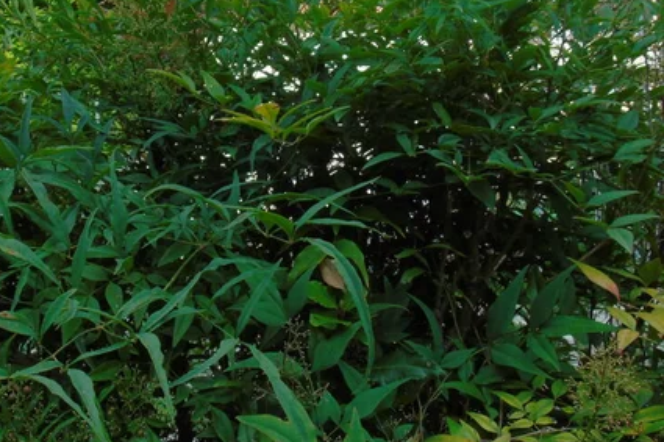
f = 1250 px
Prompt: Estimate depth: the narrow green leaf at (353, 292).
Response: about 85.8 centimetres

